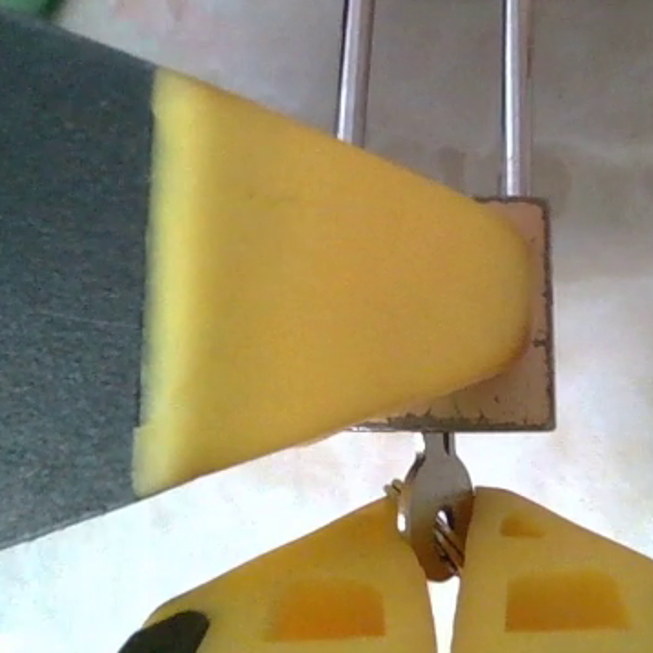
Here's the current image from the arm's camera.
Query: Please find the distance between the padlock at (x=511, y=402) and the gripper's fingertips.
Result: 28 mm.
